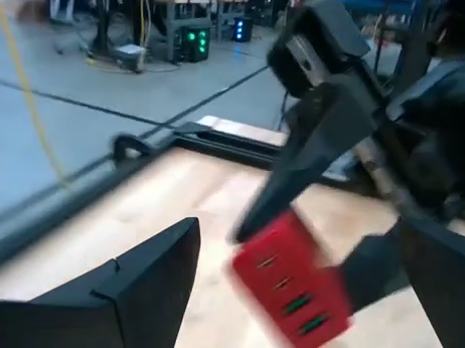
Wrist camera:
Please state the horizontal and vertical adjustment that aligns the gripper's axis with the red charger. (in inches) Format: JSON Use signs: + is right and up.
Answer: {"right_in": -0.1, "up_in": -0.8}
